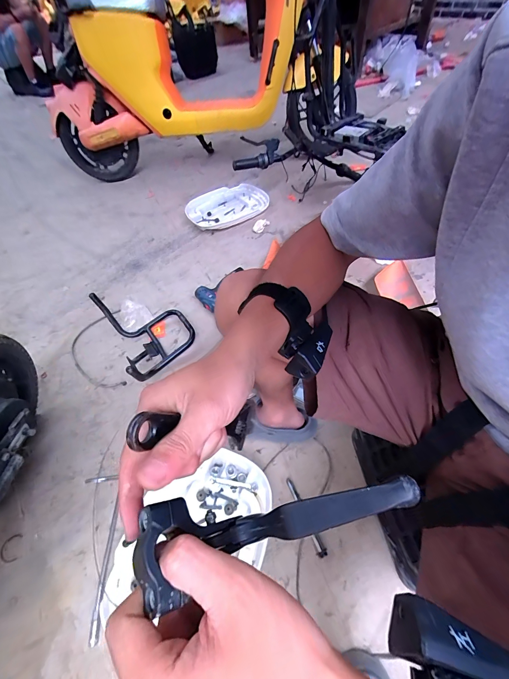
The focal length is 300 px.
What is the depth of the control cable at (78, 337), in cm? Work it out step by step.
Edges: (92, 321), (115, 389)
True span ≈ 22.3 cm
Apparent span = √((115 - 92)² + (389 - 321)²) = 72 px
Distance = focal length · true span / apparent span = 300 · 22.3 / 72 = 92.9 cm
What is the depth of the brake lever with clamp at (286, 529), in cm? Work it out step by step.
Edges: (142, 603), (417, 483)
True span ≈ 17.2 cm
Apparent span = √((417 - 142)² + (603 - 483)²) = 300 px
Distance = focal length · true span / apparent span = 300 · 17.2 / 300 = 17.2 cm
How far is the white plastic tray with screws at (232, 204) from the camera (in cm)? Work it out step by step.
Edges: (188, 219), (267, 193)
True span ≈ 37.3 cm
Apparent span = √((267 - 188)² + (219 - 193)²) = 83 px
Distance = focal length · true span / apparent span = 300 · 37.3 / 83 = 134.8 cm
